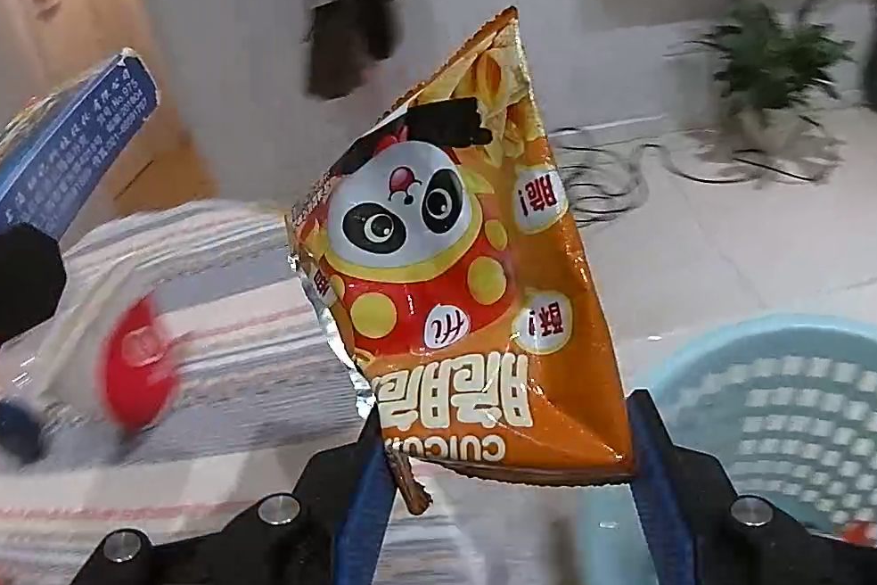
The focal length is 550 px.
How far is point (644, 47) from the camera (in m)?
1.702
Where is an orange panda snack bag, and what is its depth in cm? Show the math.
Location: (467, 266)
Opposite edges: (396, 103), (504, 480)
Size in the image = √((504 - 396)² + (480 - 103)²) = 392 px
Real size ≈ 7.6 cm
Distance = focal length × real size / size in the image = 550 × 7.6 / 392 = 10.7 cm
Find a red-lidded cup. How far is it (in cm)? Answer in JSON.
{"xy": [137, 364], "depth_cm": 24.5}
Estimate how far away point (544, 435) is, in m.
0.097
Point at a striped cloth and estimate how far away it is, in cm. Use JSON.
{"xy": [235, 337], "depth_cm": 30.2}
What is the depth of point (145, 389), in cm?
24.8
